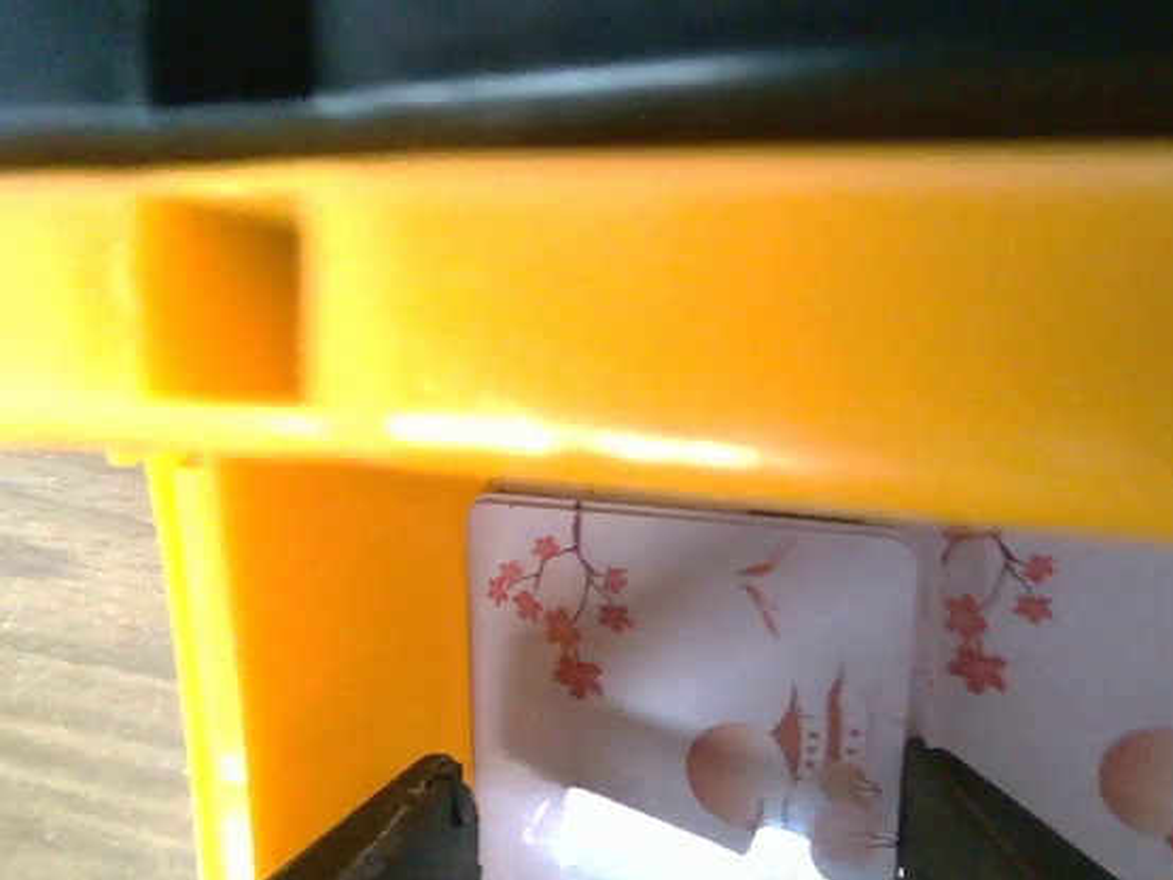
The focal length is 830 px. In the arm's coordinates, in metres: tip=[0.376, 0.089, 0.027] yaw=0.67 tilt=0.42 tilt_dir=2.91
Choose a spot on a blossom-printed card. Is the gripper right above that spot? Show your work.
Blossom-printed card: pixel (690, 679)
Where the gripper would land: (686, 797)
Gap right in the image ≈ 0.002 m
Gap up in the image ≈ 0.016 m
Image right, in the arm's axes = (cos(yaw), sin(yaw)) = (cos(0.67), sin(0.67)) = (0.784, 0.621)
Image up, in the arm's axes = (-sin(yaw), cos(yaw)) = (-0.621, 0.784)
Move = gap right × image right + gap up × image up = 0.002 × (0.784, 0.621) + 0.016 × (-0.621, 0.784) = (-0.008, 0.014) m
Target = tip + move = (0.376, 0.089) + (-0.008, 0.014) = (0.368, 0.103) m
Distance to move = √((-0.008)² + 0.014²) = 0.016 m
Lined up (within 0.02 m)? 0.016 < 0.02, so yes
